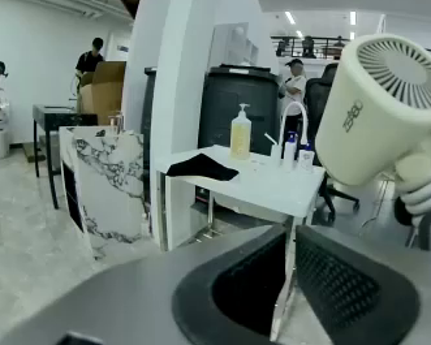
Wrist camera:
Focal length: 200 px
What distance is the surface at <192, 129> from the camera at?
138.9 centimeters.
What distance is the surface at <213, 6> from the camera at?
112.3 centimeters.
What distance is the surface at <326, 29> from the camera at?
468.7 centimeters.
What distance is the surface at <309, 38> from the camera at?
505.0 centimeters.
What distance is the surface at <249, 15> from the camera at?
276.1 centimeters.
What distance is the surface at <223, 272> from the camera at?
7.5 centimeters.
